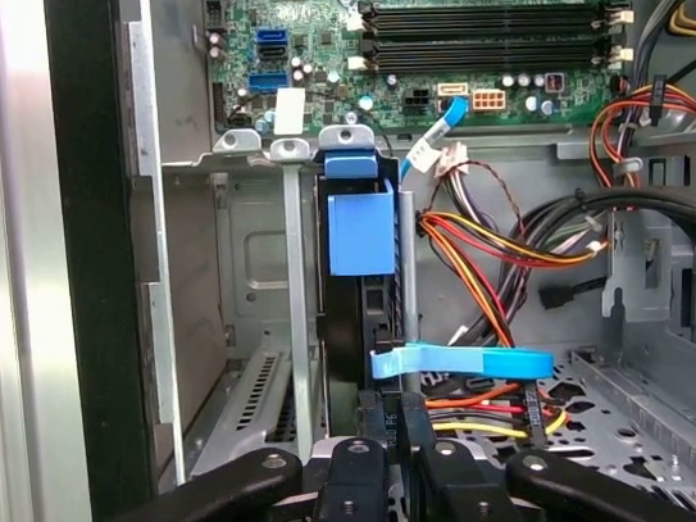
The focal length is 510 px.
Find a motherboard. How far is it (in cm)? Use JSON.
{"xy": [391, 12], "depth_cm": 28.6}
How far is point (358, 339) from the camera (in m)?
0.169
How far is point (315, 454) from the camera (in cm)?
12.2
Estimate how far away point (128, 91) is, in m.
0.144
